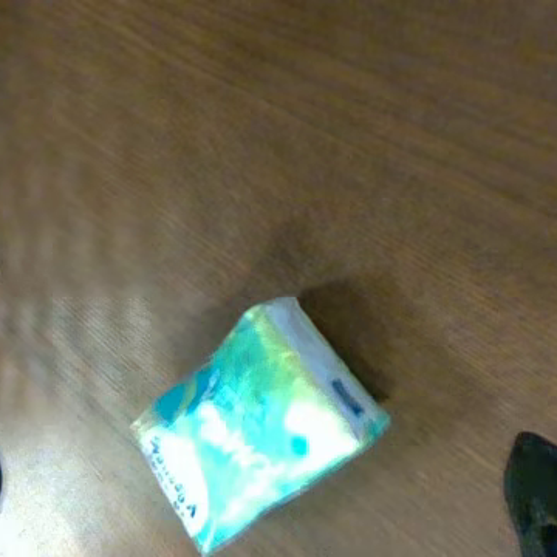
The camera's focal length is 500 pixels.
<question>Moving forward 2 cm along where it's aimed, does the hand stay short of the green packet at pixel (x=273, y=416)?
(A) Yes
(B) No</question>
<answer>A</answer>
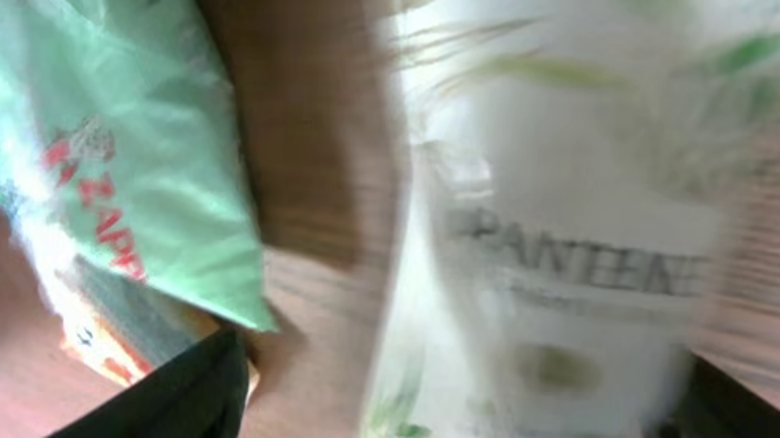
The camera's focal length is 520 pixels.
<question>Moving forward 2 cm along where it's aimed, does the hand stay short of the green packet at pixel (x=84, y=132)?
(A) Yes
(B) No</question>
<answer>A</answer>
